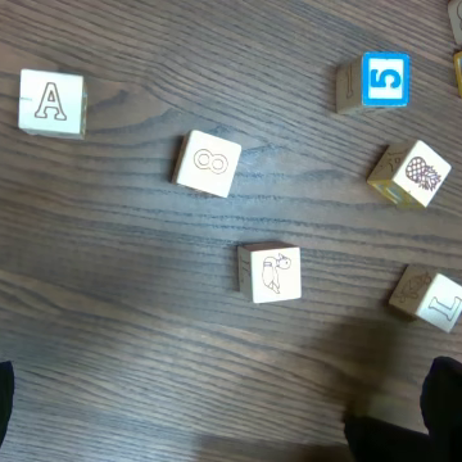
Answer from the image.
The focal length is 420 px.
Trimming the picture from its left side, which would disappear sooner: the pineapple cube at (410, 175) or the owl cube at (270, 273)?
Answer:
the owl cube
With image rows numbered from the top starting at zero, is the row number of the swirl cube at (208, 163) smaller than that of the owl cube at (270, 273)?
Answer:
yes
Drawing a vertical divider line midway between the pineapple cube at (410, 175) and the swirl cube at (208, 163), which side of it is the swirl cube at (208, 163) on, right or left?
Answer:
left
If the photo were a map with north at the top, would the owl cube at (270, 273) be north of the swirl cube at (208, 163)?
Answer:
no
